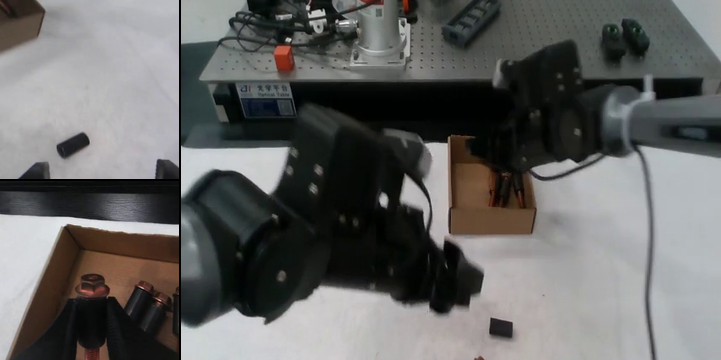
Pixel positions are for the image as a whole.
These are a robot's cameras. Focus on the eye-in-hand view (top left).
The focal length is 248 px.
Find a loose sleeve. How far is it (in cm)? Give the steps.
Pixel: (73, 144)
Endpoints: (58, 153), (88, 136)
Span in pixels = √((88 − 58)² + (153 − 136)²) = 34 px
Real span ≈ 4.3 cm
Distance = focal length × real span ÷ span in pixels = 248 × 4.3 ÷ 34 = 31.4 cm
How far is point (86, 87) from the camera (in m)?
0.35
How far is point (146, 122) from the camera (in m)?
0.37
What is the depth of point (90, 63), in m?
0.37
